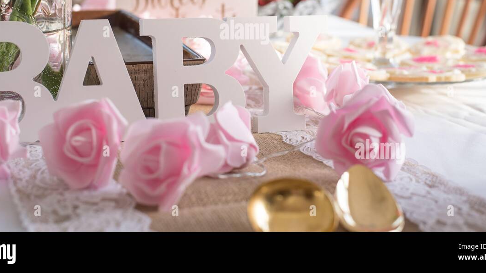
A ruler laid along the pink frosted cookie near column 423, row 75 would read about 0.088 meters.
